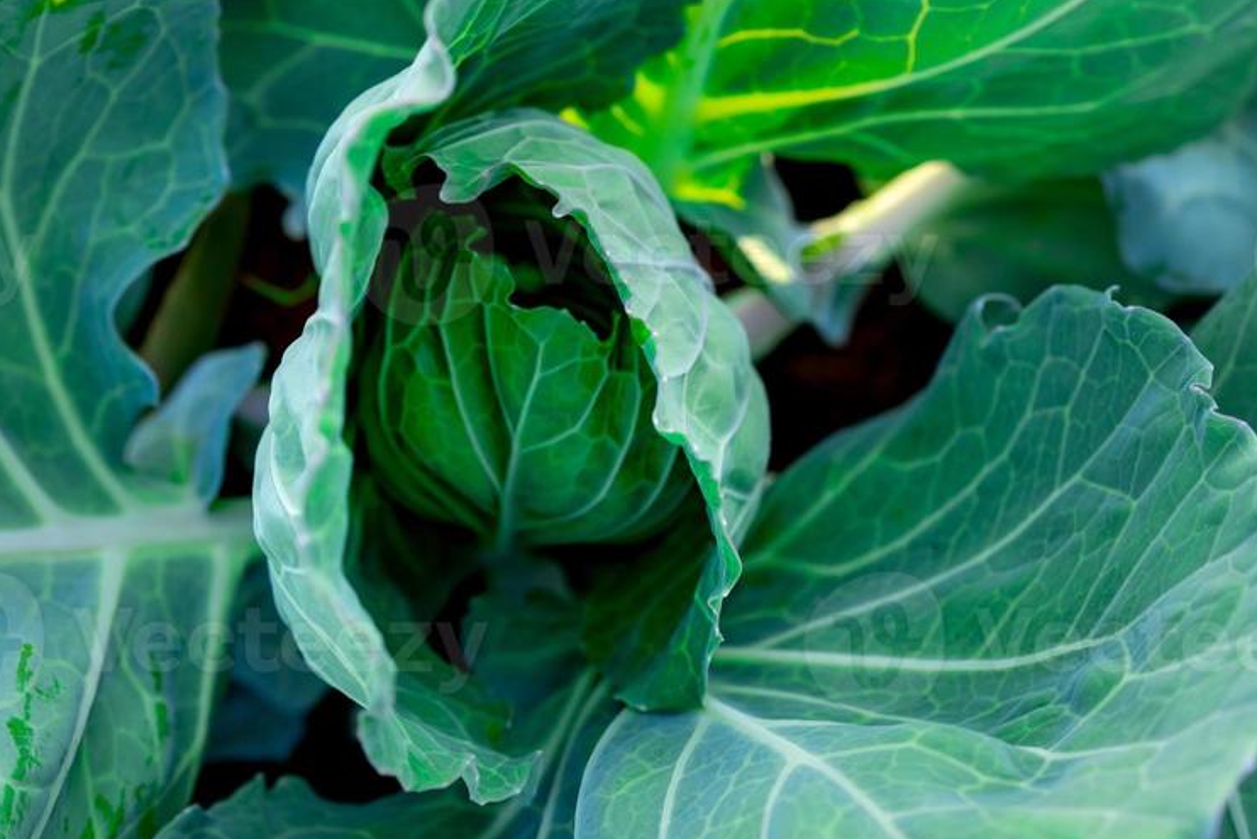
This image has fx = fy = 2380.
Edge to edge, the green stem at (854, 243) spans 1.5 cm.
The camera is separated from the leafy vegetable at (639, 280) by 36.0 cm.
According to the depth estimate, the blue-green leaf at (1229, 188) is 48.2 cm from the camera.
